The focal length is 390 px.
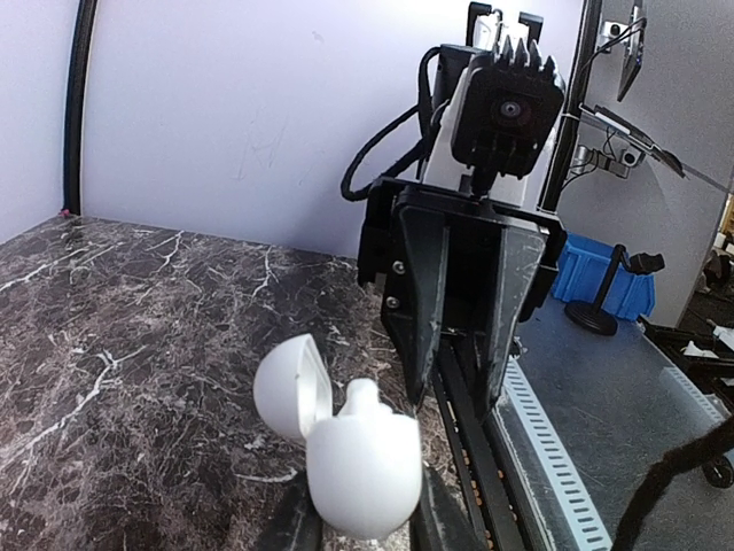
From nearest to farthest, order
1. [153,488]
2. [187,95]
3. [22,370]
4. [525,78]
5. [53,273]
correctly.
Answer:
1. [525,78]
2. [153,488]
3. [22,370]
4. [53,273]
5. [187,95]

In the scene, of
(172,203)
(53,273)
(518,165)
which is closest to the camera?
(518,165)

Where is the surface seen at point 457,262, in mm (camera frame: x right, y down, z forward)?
(47, -7, 183)

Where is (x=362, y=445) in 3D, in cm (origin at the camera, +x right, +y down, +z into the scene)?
(0.1, 3.1, 6.7)

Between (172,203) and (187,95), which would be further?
(172,203)

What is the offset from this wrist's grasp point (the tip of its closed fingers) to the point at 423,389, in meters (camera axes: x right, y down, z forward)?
(0.020, -0.015, 0.039)

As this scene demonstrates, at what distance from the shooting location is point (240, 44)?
0.622 meters

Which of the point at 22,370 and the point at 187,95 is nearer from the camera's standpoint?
the point at 22,370

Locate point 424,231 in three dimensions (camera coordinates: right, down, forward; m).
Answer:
(0.028, -0.019, 0.160)

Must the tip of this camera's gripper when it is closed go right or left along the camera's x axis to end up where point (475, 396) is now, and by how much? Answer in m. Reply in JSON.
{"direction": "right", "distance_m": 0.041}

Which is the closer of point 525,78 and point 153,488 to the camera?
point 525,78

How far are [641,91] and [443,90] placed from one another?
3.119 ft

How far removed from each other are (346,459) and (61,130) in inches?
35.63

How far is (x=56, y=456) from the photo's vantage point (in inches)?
8.59

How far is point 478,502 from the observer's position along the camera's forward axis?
0.908ft

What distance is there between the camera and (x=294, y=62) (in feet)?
2.102

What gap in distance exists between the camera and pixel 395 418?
0.239 feet

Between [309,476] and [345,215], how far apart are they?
27.76 inches

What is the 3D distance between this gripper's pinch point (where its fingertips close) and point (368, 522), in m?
0.028

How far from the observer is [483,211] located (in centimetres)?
17.0

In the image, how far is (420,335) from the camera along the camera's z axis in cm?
13.7

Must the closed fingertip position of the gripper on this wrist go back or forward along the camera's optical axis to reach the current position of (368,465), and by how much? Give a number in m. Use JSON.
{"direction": "back", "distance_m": 0.026}

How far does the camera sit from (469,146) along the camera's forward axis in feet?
0.468

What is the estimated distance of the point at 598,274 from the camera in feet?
2.194

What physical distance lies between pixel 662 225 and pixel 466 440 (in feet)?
3.516

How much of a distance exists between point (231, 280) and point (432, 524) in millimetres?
515

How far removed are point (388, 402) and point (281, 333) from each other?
15.2cm
